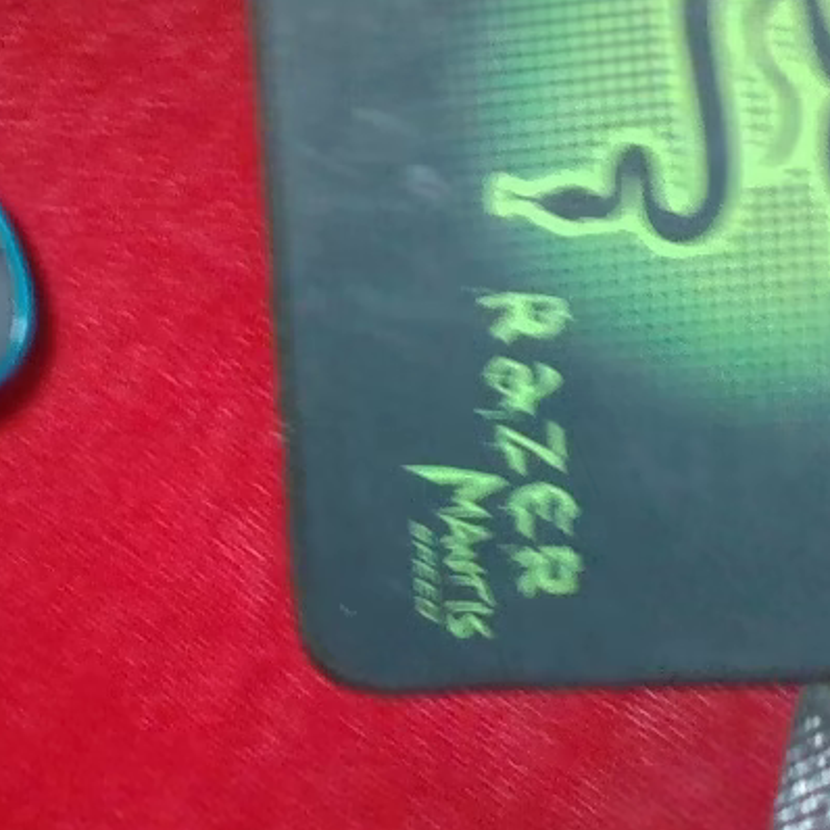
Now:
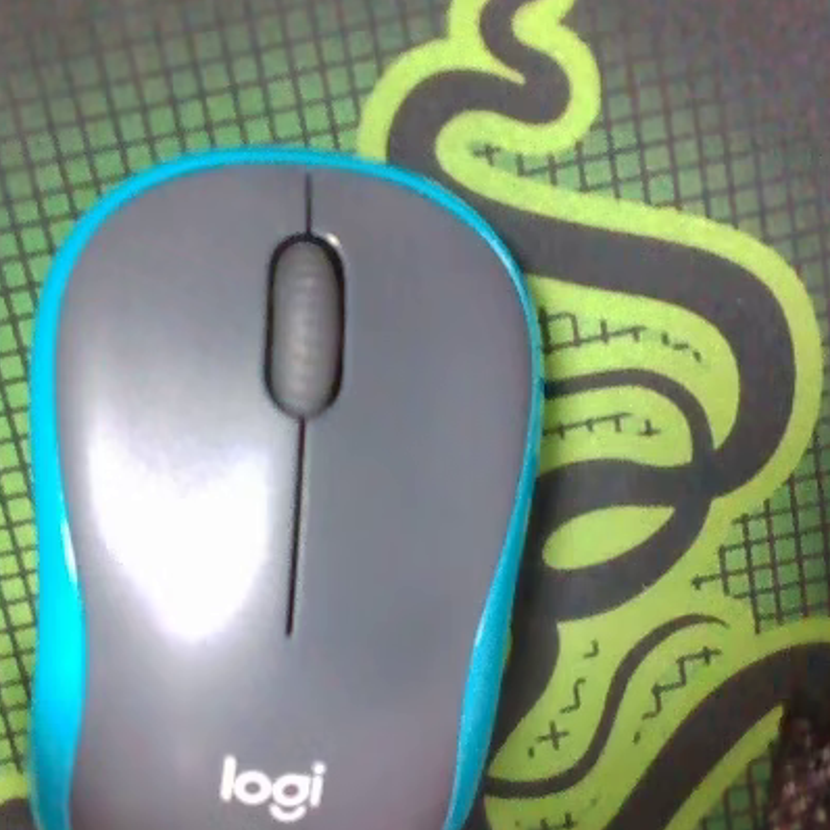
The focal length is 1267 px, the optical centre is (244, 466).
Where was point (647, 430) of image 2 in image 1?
out of view
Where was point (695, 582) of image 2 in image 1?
out of view
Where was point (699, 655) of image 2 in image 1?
out of view
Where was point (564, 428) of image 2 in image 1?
out of view
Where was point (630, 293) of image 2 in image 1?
out of view
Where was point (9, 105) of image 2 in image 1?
out of view
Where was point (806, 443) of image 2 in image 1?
out of view
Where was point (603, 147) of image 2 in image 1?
out of view
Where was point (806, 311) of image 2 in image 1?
out of view
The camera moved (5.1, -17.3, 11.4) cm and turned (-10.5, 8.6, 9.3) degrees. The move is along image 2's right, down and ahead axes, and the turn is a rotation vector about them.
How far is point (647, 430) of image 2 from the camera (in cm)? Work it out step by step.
Match in image 1: out of view, so can't triangulate
Depth ≈ 16.7 cm
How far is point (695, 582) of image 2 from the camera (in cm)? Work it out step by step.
Match in image 1: out of view, so can't triangulate
Depth ≈ 17.3 cm
